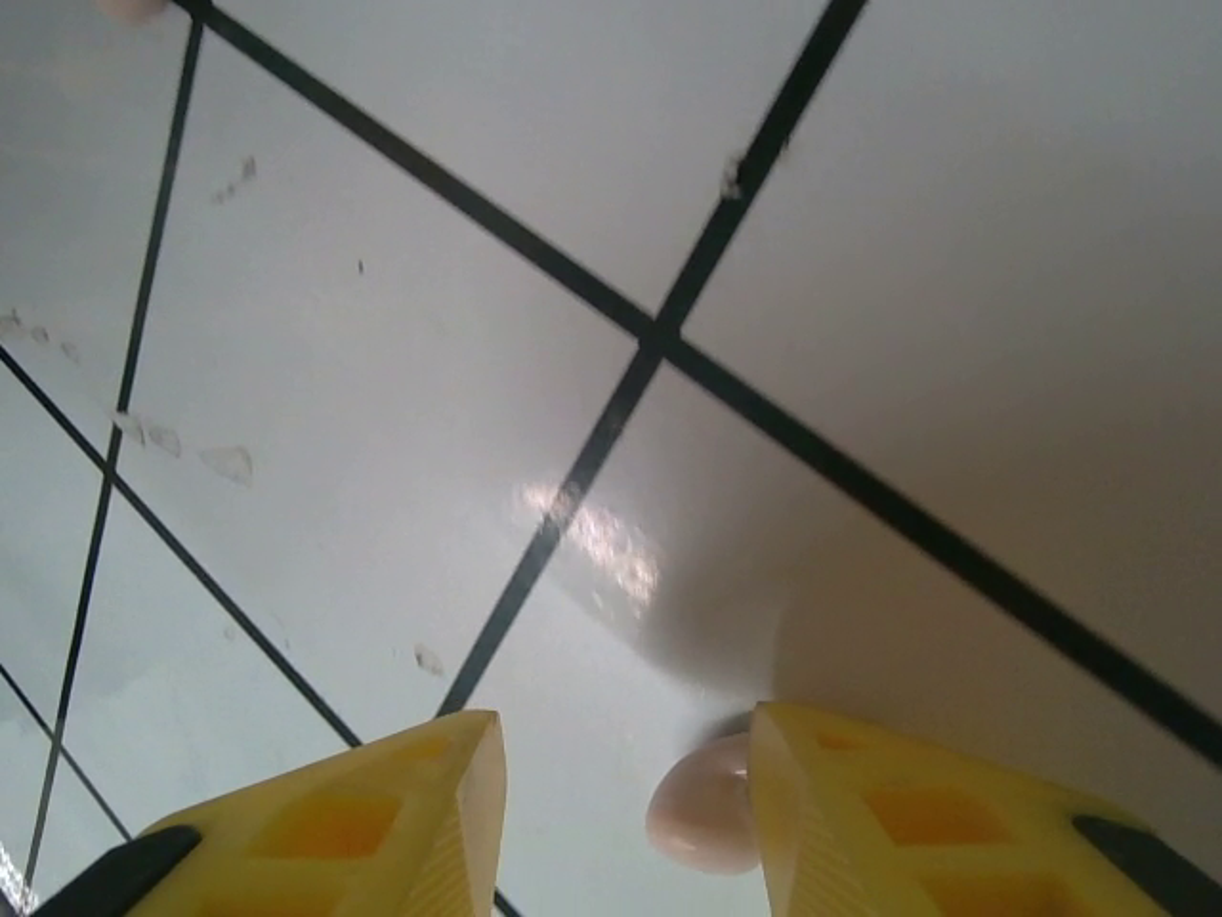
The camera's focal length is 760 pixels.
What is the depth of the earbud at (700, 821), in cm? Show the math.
Physical span ~ 1.5 cm
Edge pixels: (695, 749), (704, 869)
Span in the image = sqrt((704 - 695)**2 + (869 - 749)**2) = 120 px
Distance from the camera = focal length * physical span / span in the image = 760 * 1.5 / 120 = 9.5 cm
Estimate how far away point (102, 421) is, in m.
0.166
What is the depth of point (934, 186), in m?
0.076
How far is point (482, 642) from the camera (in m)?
0.122
